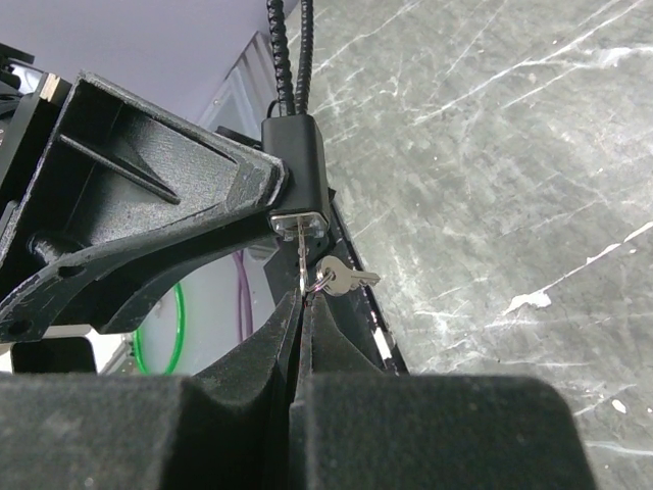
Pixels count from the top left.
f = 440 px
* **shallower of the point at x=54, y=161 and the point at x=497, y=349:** the point at x=54, y=161
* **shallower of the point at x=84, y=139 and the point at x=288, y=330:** the point at x=288, y=330
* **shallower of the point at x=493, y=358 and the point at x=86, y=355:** the point at x=86, y=355
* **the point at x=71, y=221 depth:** 6 inches
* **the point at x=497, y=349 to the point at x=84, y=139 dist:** 12 inches
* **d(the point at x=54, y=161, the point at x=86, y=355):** 4 inches
